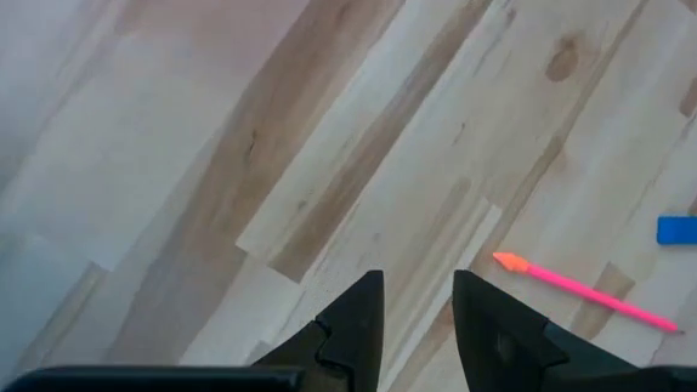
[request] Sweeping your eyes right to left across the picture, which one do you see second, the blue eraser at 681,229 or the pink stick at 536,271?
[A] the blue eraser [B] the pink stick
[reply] [B]
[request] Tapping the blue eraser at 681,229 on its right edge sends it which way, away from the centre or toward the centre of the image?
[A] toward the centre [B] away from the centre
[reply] [A]
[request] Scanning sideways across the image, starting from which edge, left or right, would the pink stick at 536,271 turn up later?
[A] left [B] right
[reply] [A]
